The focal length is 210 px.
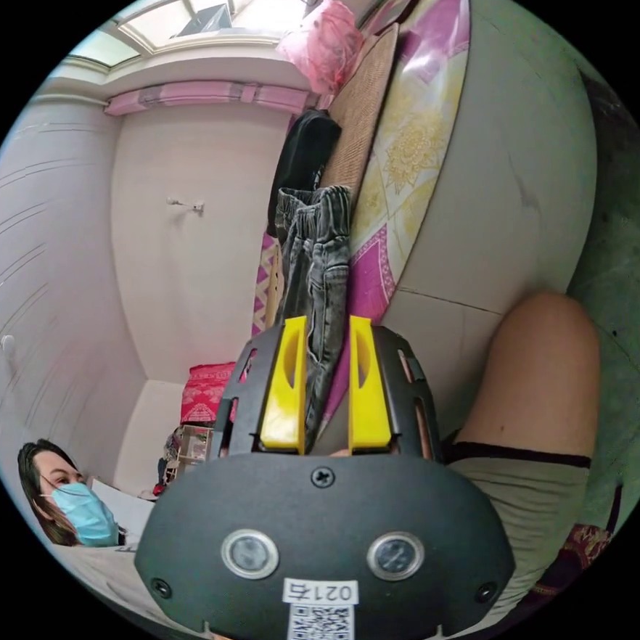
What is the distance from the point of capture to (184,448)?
214.8cm

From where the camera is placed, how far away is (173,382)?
118.93 inches

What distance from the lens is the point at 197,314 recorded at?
2.394m

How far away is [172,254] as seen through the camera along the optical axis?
1.911 m

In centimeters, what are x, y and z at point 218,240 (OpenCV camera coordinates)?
(-105.6, -82.0, 193.9)

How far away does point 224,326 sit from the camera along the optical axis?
8.390 feet

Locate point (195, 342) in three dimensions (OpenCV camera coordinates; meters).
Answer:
(-1.746, 0.302, 2.624)

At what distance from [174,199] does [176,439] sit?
2.850 metres

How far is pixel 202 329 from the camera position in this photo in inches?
99.30

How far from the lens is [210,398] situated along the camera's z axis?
2.517 metres

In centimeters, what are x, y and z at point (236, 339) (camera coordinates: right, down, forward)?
(-113.9, 26.6, 269.7)

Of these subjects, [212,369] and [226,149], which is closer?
[226,149]

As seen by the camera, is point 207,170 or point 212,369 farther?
point 212,369

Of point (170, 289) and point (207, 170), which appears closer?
point (207, 170)

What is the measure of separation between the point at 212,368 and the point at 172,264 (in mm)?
1597

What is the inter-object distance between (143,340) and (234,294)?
5.807 ft

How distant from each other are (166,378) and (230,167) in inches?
130.83

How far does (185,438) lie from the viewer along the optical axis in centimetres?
223.6

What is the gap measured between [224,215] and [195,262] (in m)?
0.618

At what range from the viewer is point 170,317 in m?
2.344

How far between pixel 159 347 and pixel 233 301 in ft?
5.010
